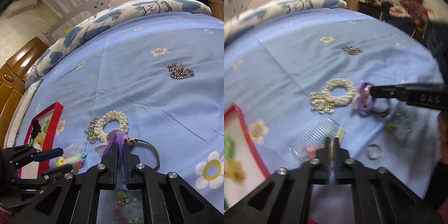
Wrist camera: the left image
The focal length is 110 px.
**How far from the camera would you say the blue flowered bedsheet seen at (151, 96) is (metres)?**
0.17 m

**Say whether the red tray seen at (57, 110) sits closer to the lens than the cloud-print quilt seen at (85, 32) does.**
yep

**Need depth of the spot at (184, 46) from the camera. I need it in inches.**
8 in

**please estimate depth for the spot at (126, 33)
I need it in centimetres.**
42 cm

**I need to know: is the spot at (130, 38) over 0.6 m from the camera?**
nope

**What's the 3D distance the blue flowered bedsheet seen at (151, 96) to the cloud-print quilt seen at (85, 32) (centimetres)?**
79 cm

